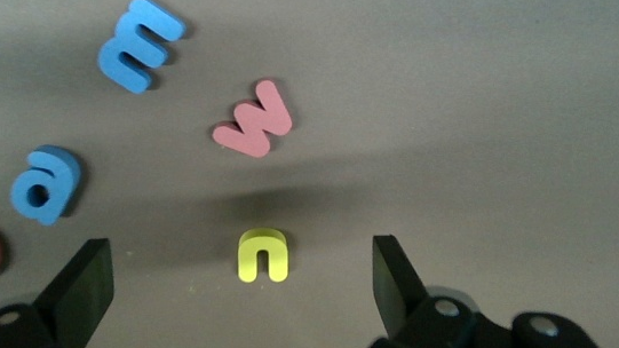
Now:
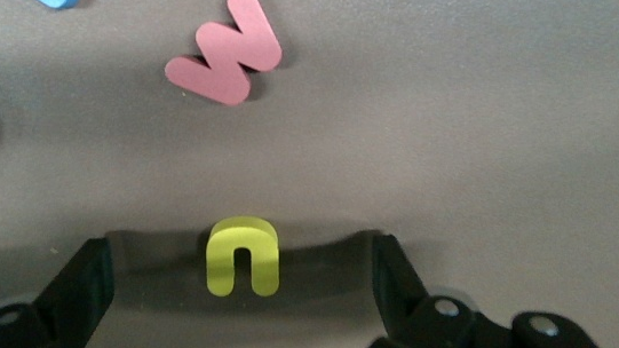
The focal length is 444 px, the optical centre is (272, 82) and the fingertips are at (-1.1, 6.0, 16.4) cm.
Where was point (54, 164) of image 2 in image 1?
[131, 195]
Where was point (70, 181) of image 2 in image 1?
[141, 206]
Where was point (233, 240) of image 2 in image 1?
[256, 245]
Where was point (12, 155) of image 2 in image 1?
[101, 189]
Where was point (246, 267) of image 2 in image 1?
[265, 262]
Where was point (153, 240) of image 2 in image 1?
[199, 244]
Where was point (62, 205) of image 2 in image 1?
[135, 222]
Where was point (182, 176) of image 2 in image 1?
[221, 201]
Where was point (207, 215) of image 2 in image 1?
[238, 227]
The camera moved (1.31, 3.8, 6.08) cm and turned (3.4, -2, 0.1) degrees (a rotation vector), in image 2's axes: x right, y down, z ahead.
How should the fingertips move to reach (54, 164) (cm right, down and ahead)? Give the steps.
In image 1: (131, 195)
Lens distortion: small
Corrected for the turn = (131, 195) rotated by (-3.4, 2, -0.1) degrees = (146, 222)
Disparity in x = 146 - 54 = 92 px
Pixels from centre = 146 - 272 = -126 px
Depth = (focal length * move right - pixels from centre * move ahead) / disparity = (444 * 1.31 - (-126) * 6.08) / 92 = (581.64 - (-766.08)) / 92 = 1347.72 / 92 = 14.6 cm
Right of the camera = (x - centre x) * depth / focal length = (54 - 272) * 14.6 / 444 = -7.2 cm
Down from the camera = (y - centre y) * depth / focal length = (164 - 82) * 14.6 / 444 = 2.7 cm
Offset = (right, down, depth) - fingertips = (-7.2, 2.7, 14.6) - (-1.1, 6.0, 16.4) = (-6.1, -3.3, -1.8) cm
Between the fingers? no
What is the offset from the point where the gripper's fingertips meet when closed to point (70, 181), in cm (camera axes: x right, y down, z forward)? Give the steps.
In image 1: (141, 206)
Lens distortion: small
Corrected for the turn = (141, 206) rotated by (-3.4, 2, -0.1) degrees = (156, 234)
Disparity in x = 156 - 70 = 86 px
Pixels from centre = 156 - 272 = -116 px
Depth = (focal length * move right - pixels from centre * move ahead) / disparity = (444 * 1.31 - (-116) * 6.08) / 86 = (581.64 - (-705.28)) / 86 = 1286.92 / 86 = 15.0 cm
Right of the camera = (x - centre x) * depth / focal length = (70 - 272) * 15.0 / 444 = -6.8 cm
Down from the camera = (y - centre y) * depth / focal length = (181 - 82) * 15.0 / 444 = 3.3 cm
Offset = (right, down, depth) - fingertips = (-6.8, 3.3, 15.0) - (-1.1, 6.0, 16.4) = (-5.7, -2.7, -1.4) cm
Between the fingers? no
